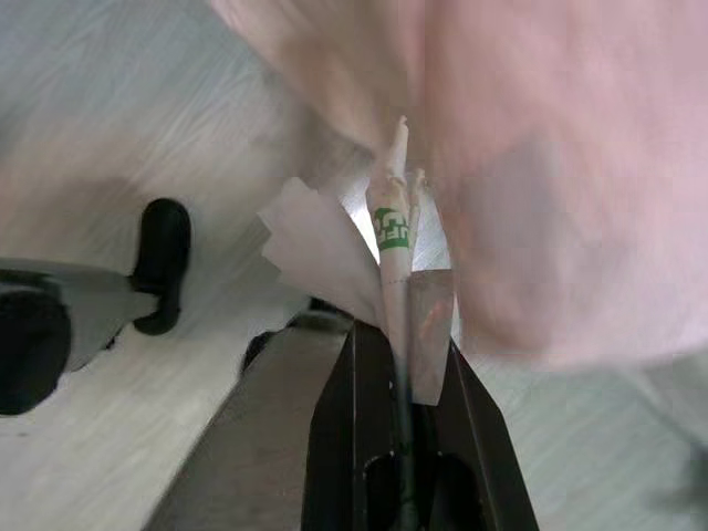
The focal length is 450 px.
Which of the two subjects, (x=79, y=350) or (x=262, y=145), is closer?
(x=79, y=350)

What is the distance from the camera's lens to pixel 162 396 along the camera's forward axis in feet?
2.207

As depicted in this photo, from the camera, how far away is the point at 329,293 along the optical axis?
0.348 ft

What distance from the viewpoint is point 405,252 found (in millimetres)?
90

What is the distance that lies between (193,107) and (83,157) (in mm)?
170

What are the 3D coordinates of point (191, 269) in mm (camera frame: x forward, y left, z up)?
(647, 232, -8)

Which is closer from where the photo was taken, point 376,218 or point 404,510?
point 404,510

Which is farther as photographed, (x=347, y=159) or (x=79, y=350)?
(x=347, y=159)

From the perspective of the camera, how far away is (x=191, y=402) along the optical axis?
676 millimetres

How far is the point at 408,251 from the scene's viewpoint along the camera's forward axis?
0.092 meters

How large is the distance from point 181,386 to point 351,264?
0.646 meters

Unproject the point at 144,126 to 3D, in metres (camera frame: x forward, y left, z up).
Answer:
(0.616, 0.286, 0.187)

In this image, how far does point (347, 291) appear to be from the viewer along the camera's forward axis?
0.335 feet

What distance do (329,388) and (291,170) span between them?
57.7 cm

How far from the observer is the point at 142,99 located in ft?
1.999

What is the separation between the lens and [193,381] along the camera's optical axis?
0.670m

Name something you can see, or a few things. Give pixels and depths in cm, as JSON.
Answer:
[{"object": "grey-and-black slipper", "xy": [66, 321], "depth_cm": 36.0}, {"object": "thin white paper wrapper", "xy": [386, 239], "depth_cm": 9.2}]
